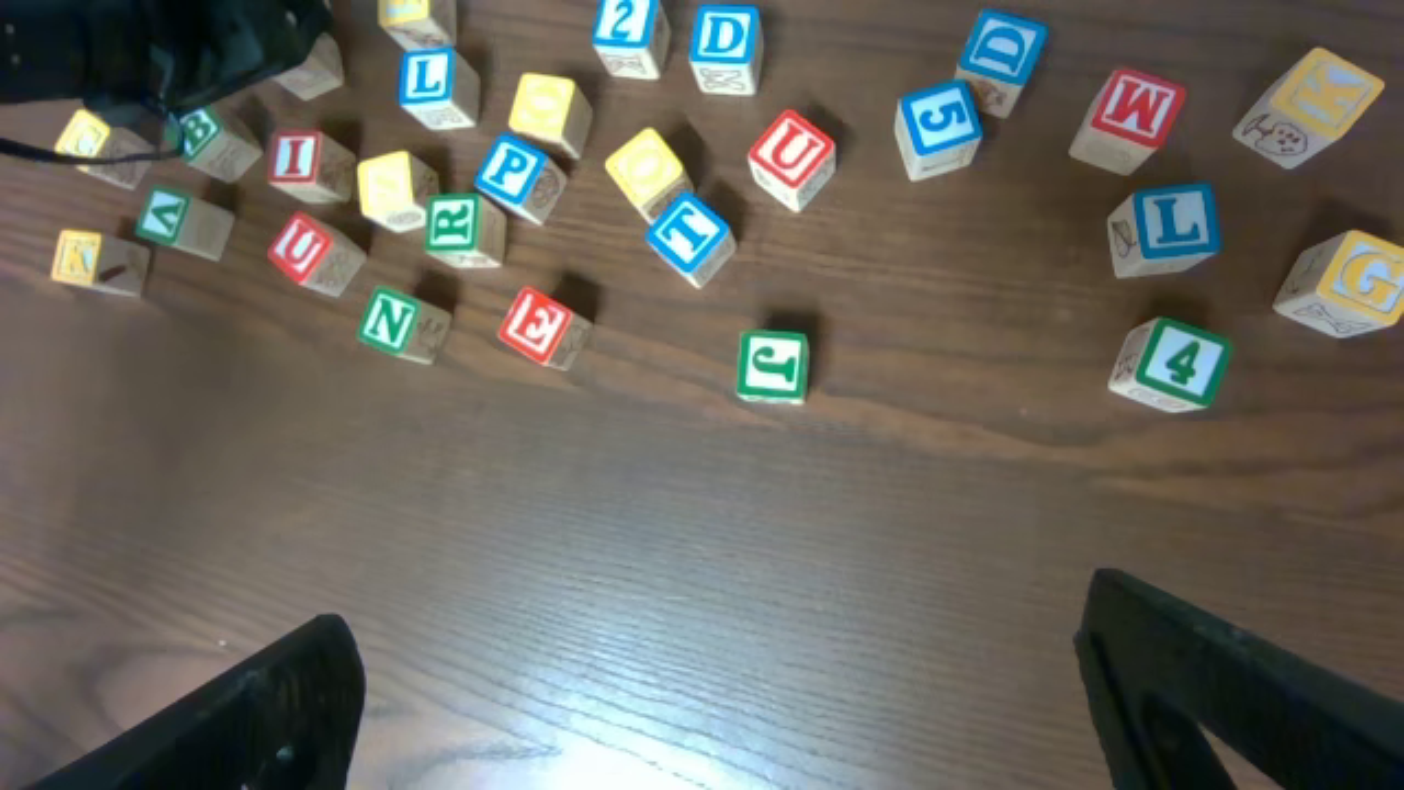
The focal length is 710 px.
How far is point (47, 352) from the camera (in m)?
0.440
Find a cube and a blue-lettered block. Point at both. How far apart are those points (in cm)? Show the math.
Cube: at (1343, 288), depth: about 28.0 cm
Blue-lettered block: at (937, 117), depth: about 31.7 cm
Difference across the image: about 17.0 cm
Depth difference = 31.7 - 28.0 = 3.7 cm
Total distance = sqrt(difference across the image^2 + depth difference^2) = sqrt(17.0^2 + 3.7^2) = 17.4 cm
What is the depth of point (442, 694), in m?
0.366
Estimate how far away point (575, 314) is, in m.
0.349
